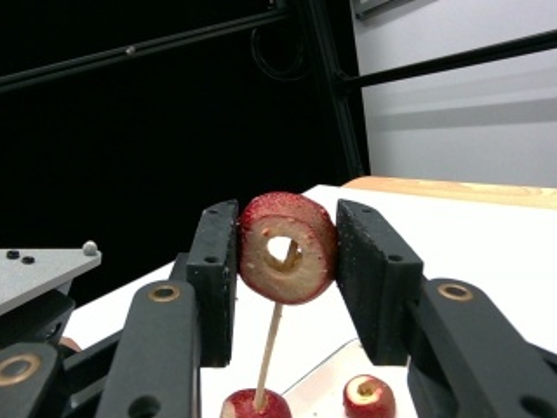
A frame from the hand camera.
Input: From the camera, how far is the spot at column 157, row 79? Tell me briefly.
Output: 4.0 feet from the camera.
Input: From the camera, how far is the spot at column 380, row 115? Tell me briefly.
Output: 5.8 feet from the camera.
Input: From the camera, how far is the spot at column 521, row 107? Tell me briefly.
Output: 4.5 feet from the camera.
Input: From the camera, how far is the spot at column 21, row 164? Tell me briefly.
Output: 3.4 feet from the camera.
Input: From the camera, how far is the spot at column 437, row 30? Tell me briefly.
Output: 4.7 feet from the camera.
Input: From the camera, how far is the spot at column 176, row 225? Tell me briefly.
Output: 4.4 feet from the camera.
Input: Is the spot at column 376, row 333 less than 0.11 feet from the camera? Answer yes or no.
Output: No
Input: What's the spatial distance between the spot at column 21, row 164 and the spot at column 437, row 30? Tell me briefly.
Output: About 4.9 feet apart.
